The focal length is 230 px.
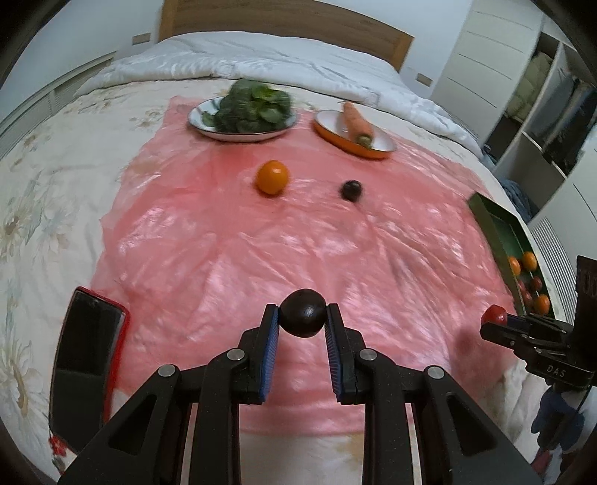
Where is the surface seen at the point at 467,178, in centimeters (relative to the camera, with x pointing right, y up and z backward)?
(44.7, 19.4, -46.8)

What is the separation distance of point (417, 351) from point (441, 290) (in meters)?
0.088

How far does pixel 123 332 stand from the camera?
0.434 feet

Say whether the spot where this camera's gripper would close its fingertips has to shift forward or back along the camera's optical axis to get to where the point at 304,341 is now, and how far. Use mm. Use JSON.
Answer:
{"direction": "forward", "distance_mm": 36}

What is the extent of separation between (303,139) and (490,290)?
1.250 feet

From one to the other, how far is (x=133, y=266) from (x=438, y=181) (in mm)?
497

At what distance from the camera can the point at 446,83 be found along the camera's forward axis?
128.8 centimetres

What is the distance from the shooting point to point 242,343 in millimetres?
89

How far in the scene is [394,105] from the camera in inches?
24.29

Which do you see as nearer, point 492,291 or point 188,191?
point 188,191

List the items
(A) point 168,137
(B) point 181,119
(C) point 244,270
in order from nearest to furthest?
(C) point 244,270 < (A) point 168,137 < (B) point 181,119

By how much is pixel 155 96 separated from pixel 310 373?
2.140ft

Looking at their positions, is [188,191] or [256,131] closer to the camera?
[188,191]

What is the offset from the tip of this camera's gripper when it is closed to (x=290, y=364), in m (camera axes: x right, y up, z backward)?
(-0.006, -0.048, -0.023)

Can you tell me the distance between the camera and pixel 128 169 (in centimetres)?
21.8

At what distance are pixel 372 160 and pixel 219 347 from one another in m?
0.368

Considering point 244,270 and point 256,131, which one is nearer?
point 244,270

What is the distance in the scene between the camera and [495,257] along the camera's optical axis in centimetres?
29.8

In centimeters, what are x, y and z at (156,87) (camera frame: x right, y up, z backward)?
(-40.8, 46.8, -43.0)

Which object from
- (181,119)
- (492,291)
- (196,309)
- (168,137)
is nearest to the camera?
(196,309)

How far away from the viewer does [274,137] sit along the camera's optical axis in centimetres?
33.0

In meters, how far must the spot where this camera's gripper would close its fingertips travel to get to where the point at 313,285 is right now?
0.067

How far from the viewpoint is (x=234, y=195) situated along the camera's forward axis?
232mm

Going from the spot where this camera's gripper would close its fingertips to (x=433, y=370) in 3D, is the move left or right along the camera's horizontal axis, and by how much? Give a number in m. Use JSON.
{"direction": "right", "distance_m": 0.049}

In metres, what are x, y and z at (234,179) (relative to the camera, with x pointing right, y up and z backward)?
(-0.075, 0.083, -0.246)

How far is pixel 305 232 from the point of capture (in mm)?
230

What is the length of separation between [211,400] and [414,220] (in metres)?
0.310
